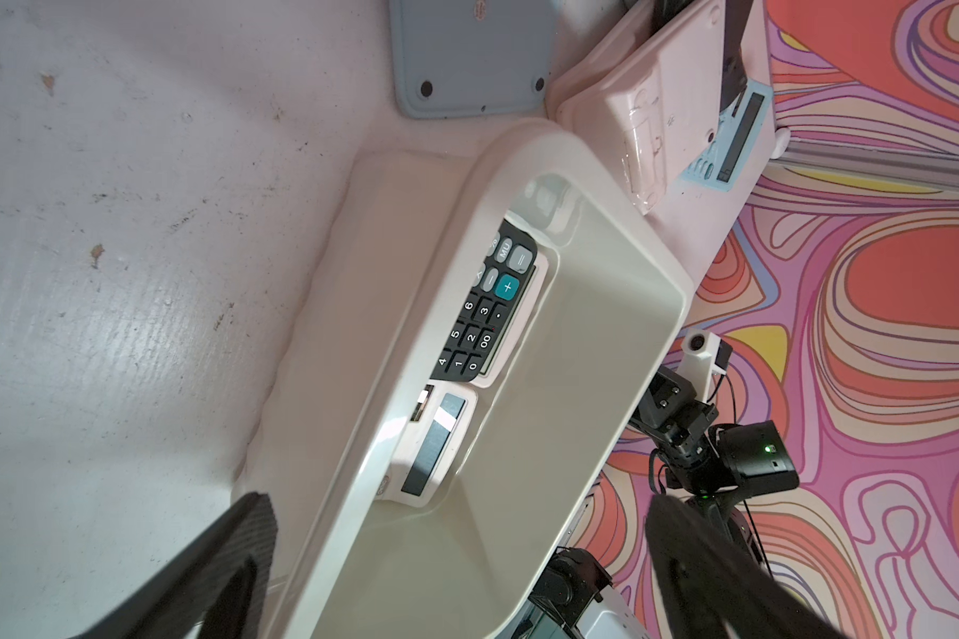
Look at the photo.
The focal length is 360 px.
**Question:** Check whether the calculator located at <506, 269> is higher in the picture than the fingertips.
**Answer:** Yes

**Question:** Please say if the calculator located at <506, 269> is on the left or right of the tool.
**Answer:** Right

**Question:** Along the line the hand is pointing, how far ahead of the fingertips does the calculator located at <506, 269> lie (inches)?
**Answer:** 7.4 in

